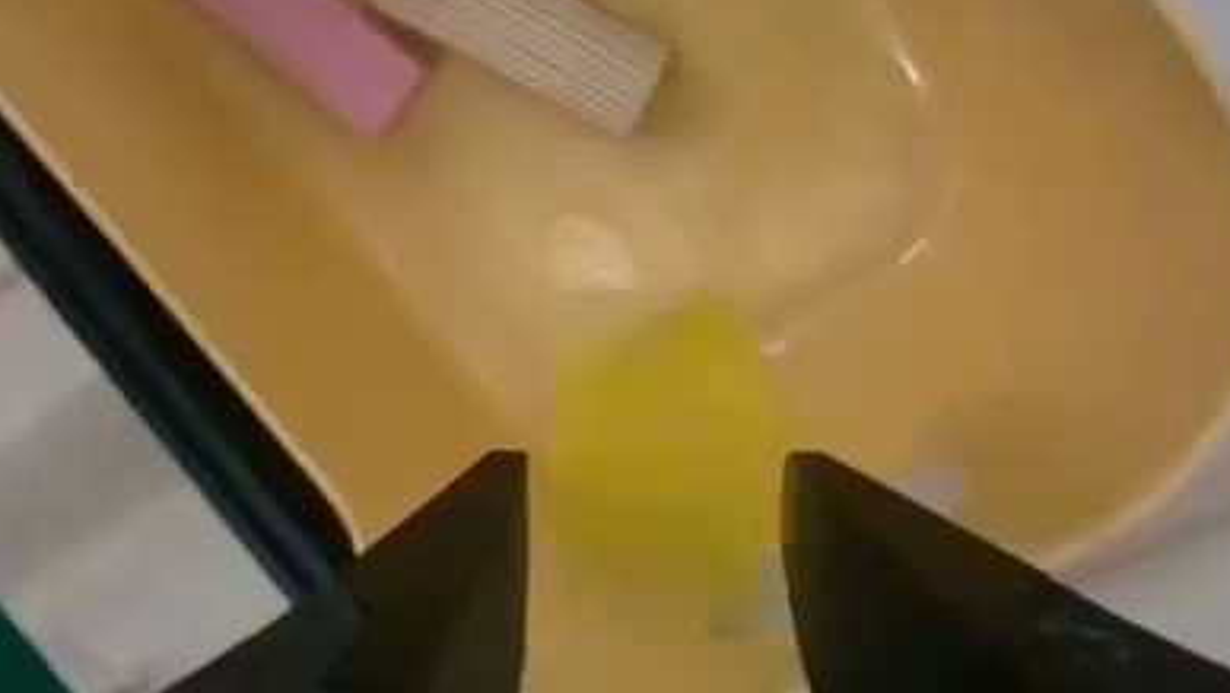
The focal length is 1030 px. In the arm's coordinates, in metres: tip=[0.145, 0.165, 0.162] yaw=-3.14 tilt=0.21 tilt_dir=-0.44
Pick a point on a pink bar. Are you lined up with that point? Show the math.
Pink bar: at (287, 14)
Where the gripper would land: (731, 221)
Offset right in the picture: about -0.116 m
Offset up in the picture: about 0.053 m
Picture right, in the arm's axes = (cos(yaw), sin(yaw)) = (cos(-3.14), sin(-3.14)) = (-1.000, -0.002)
Picture up, in the arm's axes = (-sin(yaw), cos(yaw)) = (0.002, -1.000)
Move = offset right * picture right + offset up * picture up = -0.116 * (-1.000, -0.002) + 0.053 * (0.002, -1.000) = (0.116, -0.053) m
New position = tip + move = (0.145, 0.165) + (0.116, -0.053) = (0.261, 0.112) m
Length of the move = sqrt(0.116^2 + (-0.053)^2) = 0.128 m
Lined up (within 0.02 m)? 0.128 >= 0.02, so no
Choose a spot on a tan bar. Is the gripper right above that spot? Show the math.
Tan bar: at (529, 33)
Where the gripper would land: (731, 221)
Offset right in the picture: about -0.052 m
Offset up in the picture: about 0.048 m
Picture right, in the arm's axes = (cos(yaw), sin(yaw)) = (cos(-3.14), sin(-3.14)) = (-1.000, -0.002)
Picture up, in the arm's axes = (-sin(yaw), cos(yaw)) = (0.002, -1.000)
Move = offset right * picture right + offset up * picture up = -0.052 * (-1.000, -0.002) + 0.048 * (0.002, -1.000) = (0.052, -0.048) m
New position = tip + move = (0.145, 0.165) + (0.052, -0.048) = (0.197, 0.117) m
Length of the move = sqrt(0.052^2 + (-0.048)^2) = 0.071 m
Lined up (within 0.02 m)? 0.071 >= 0.02, so no
